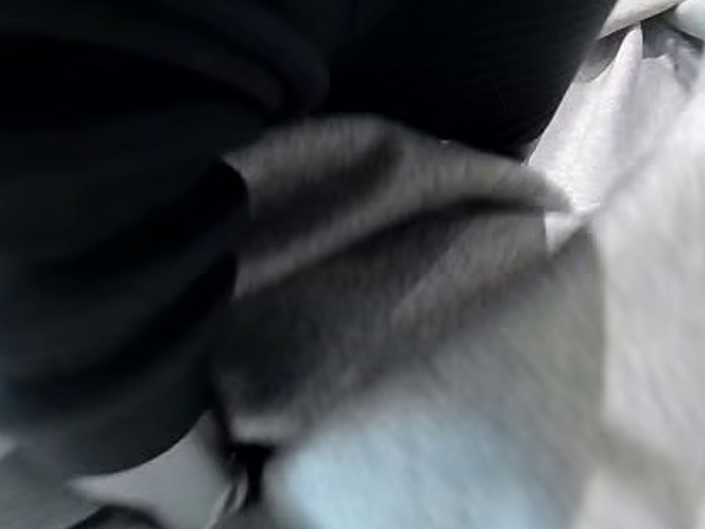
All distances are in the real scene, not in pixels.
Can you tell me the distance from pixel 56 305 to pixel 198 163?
2.3 cm

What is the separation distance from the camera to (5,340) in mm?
61

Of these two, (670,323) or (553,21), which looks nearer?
(553,21)

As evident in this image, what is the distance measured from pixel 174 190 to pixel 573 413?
0.240ft

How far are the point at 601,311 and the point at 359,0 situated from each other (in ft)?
0.213

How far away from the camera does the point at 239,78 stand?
62 millimetres

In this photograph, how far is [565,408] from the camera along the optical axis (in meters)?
0.090

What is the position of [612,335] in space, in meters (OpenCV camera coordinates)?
(0.046, 0.013, 0.094)

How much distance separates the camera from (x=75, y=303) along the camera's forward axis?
60 mm

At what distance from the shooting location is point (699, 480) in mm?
88

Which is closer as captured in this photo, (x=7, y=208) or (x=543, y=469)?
(x=7, y=208)

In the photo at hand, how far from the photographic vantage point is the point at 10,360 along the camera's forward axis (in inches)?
2.45

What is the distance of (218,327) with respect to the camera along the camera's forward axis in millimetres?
75

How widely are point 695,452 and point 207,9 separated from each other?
99 mm

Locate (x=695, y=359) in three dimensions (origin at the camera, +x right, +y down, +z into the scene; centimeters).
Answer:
(6.2, 1.7, 9.5)

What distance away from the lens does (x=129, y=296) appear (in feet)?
0.206

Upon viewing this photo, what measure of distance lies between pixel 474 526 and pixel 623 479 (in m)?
0.027

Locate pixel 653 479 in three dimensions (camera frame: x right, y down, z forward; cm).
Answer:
(5.0, 3.6, 8.5)

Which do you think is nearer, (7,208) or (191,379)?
(7,208)

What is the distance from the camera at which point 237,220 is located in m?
0.071
